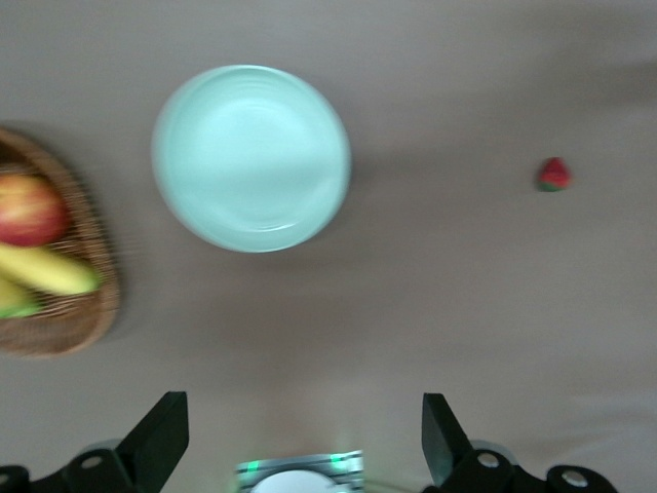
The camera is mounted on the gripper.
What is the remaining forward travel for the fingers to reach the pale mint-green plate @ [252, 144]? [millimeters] 284 millimeters
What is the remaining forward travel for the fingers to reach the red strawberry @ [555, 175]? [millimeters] 314 millimeters
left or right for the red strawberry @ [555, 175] Right
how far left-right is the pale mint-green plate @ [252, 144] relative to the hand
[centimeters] 7.7 centimeters to the left
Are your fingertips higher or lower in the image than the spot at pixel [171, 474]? Higher
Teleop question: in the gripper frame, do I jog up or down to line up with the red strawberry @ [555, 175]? Up
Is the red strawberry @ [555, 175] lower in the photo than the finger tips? No
